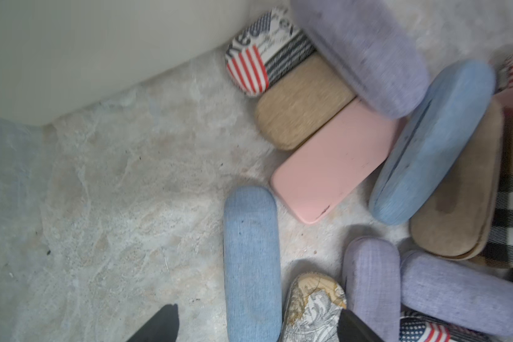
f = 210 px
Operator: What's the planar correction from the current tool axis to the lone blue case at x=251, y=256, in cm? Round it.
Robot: 1 to the left and 6 down
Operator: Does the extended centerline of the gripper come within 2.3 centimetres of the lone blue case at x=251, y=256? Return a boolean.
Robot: false
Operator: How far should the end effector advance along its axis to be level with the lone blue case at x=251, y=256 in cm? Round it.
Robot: 9
